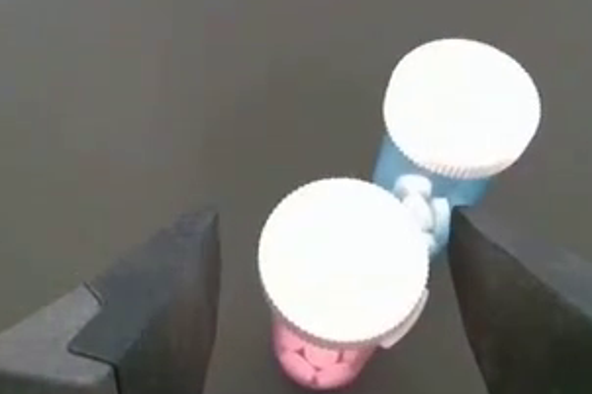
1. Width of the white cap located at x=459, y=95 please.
1in.
